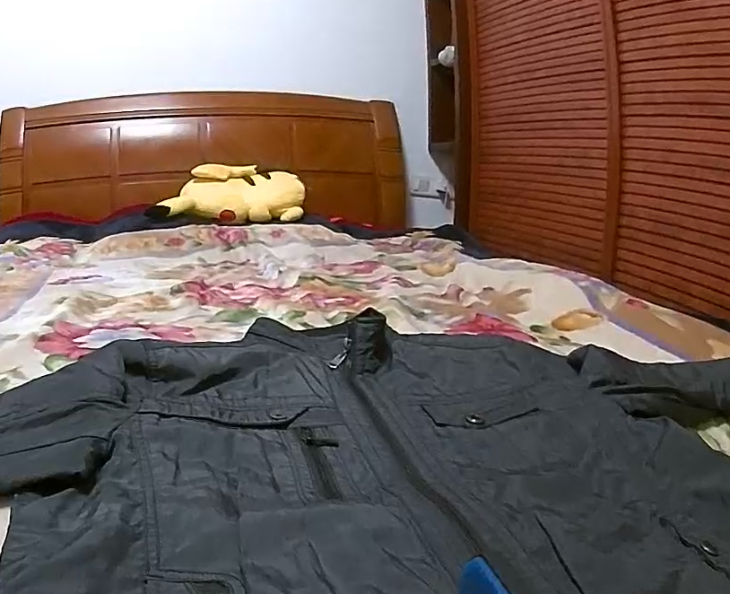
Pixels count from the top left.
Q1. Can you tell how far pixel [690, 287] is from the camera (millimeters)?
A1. 942 millimetres

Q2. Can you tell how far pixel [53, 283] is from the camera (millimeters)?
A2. 999 millimetres

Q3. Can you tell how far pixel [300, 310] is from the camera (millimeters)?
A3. 795 millimetres

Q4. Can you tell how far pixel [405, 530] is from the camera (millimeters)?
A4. 286 millimetres

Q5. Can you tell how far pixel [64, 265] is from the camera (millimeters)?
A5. 1191 millimetres

